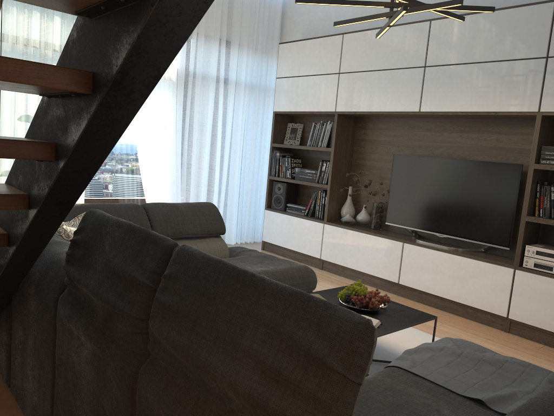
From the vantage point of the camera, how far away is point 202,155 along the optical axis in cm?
554

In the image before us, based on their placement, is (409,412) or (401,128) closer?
(409,412)

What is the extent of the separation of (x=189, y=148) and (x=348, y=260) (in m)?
2.22

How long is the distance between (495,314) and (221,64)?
3886 millimetres

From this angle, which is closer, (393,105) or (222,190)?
(393,105)

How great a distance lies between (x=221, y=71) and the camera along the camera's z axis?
558cm

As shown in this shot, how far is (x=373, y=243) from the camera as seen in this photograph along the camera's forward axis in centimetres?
466

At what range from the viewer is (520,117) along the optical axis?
12.5ft

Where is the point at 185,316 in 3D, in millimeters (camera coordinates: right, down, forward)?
(-209, 249, 1101)

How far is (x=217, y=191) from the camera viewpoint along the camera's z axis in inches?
226

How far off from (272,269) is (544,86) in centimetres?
237

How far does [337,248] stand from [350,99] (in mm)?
1534

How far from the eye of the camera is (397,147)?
4.83 m

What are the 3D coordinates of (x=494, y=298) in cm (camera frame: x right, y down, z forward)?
(172, 71, 378)

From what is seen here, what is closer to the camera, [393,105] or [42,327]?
[42,327]

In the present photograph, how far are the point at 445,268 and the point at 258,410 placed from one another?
3.54 m

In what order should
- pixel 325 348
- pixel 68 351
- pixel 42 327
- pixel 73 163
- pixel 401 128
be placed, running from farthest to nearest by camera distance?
pixel 401 128 → pixel 42 327 → pixel 68 351 → pixel 73 163 → pixel 325 348

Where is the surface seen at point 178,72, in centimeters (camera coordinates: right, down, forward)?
(-107, -147, 522)

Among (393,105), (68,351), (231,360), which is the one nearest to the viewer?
(231,360)

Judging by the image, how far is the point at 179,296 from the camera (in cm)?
114

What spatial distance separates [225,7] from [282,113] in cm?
136

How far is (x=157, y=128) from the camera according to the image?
5040 mm

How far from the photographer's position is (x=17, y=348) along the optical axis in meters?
2.14
